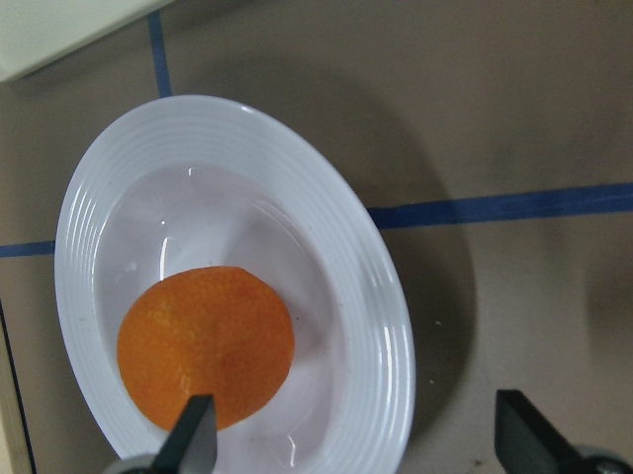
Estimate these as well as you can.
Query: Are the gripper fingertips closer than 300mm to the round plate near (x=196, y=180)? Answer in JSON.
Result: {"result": true}
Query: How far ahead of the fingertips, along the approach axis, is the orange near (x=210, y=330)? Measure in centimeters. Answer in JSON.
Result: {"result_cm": 1.9}
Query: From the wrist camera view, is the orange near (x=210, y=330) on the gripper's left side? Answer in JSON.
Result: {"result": true}
